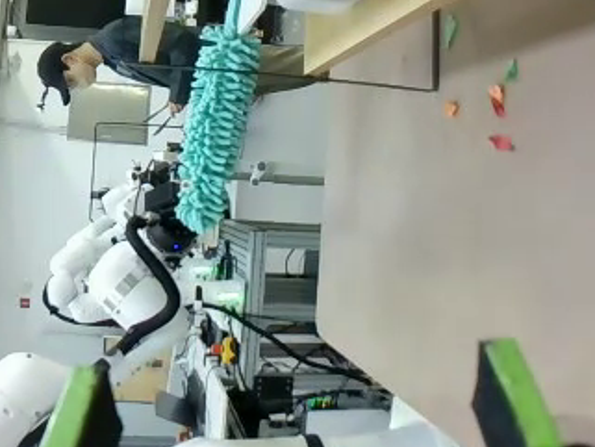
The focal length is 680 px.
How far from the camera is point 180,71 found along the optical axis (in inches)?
98.77

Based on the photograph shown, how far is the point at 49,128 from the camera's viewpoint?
5.343m

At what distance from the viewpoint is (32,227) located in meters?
5.390

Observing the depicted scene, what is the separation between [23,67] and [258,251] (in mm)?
3916

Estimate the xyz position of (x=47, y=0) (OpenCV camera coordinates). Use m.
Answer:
(-2.090, -1.882, 5.201)

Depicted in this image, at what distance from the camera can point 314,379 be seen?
2.408 m

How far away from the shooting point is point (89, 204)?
550.7cm

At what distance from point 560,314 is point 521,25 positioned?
25.8 cm

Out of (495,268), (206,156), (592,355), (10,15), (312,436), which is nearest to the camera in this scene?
(592,355)

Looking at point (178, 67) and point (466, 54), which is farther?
point (178, 67)

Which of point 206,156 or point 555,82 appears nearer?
point 555,82

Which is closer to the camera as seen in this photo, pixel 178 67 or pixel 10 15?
pixel 178 67

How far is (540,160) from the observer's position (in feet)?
1.824

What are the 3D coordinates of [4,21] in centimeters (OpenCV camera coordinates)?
(-242.3, -168.6, 507.4)

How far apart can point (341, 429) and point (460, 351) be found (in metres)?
1.798

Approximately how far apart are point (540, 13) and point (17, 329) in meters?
5.657

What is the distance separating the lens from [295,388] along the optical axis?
2401 mm

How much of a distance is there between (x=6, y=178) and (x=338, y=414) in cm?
402.6

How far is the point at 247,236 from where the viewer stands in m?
2.357

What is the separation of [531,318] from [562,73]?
206 millimetres

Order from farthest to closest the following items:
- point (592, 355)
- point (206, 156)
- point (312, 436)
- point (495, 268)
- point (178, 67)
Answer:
point (178, 67)
point (312, 436)
point (206, 156)
point (495, 268)
point (592, 355)

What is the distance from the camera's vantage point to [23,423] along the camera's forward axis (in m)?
0.903

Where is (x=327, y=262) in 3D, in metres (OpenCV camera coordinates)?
(0.049, 0.064, 1.101)
